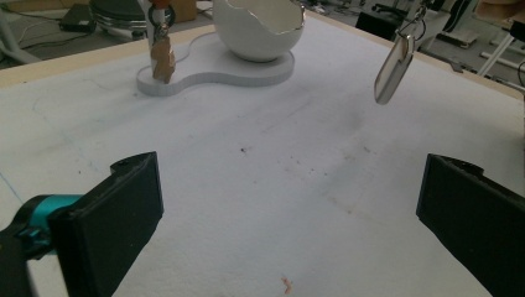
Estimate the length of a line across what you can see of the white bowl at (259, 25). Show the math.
True size ≈ 12.0 cm
Edge pixels: (217, 30), (302, 30)
Apparent size = 302 - 217 = 85 px
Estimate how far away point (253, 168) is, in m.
0.267
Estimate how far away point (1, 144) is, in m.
0.242
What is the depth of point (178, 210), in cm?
22.0
